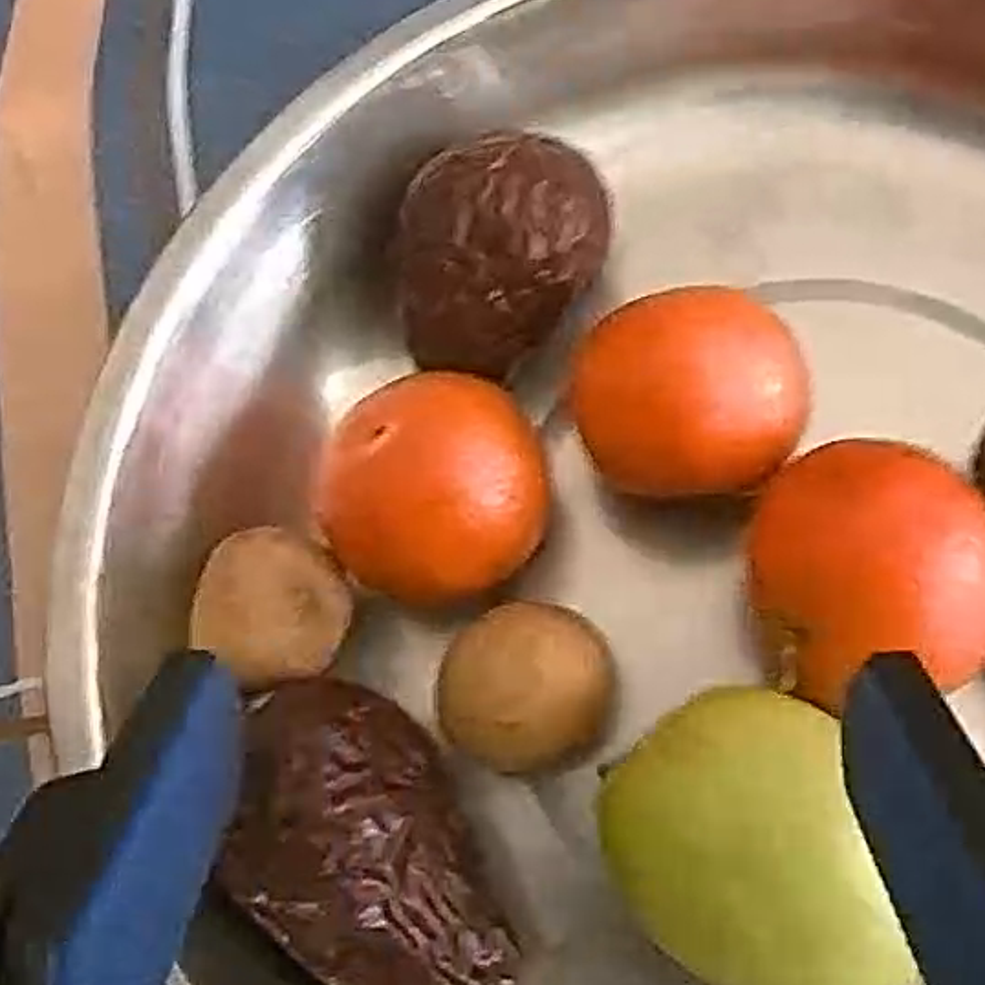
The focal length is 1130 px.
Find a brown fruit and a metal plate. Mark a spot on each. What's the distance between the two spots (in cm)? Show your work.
Brown fruit: pixel (502, 226), depth: about 17.4 cm
Metal plate: pixel (980, 169), depth: about 19.4 cm
Offset across the image: about 8.9 cm
Depth offset = 19.4 - 17.4 = 2.0 cm
Total distance = sqrt(offset across the image^2 + depth offset^2) = sqrt(8.9^2 + 2.0^2) = 9.1 cm
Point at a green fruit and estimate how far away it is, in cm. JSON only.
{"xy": [736, 854], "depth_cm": 13.0}
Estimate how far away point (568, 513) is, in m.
0.183
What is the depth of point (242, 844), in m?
0.135
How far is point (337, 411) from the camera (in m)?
0.189
